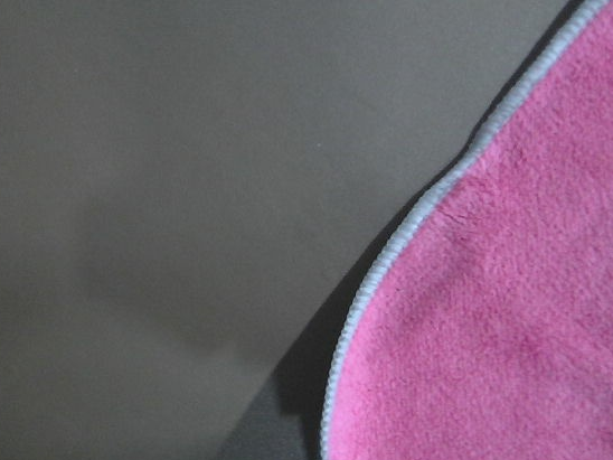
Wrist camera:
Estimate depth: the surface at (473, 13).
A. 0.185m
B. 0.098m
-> A
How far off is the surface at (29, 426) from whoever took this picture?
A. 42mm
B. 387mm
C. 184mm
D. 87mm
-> C
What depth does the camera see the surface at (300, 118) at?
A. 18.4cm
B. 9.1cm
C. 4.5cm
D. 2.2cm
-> A
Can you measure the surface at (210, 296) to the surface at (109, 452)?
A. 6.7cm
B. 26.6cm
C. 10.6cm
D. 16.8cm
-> A
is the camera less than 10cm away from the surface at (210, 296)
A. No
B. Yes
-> A
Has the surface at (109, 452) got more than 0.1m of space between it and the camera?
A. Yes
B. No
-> A
